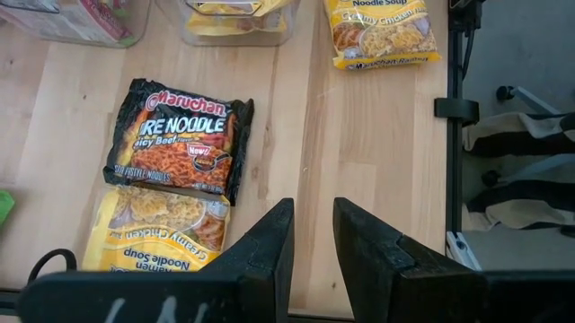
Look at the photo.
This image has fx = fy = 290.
Looking down the gripper's axis, how far ahead of the tips is the yellow Maruchan noodle packet located at 382,32?
1) 572mm 2) 142mm 3) 285mm
3
Relative to my gripper, is the yellow Maruchan noodle packet located at 382,32 on the left or the right?
1) left 2) right
2
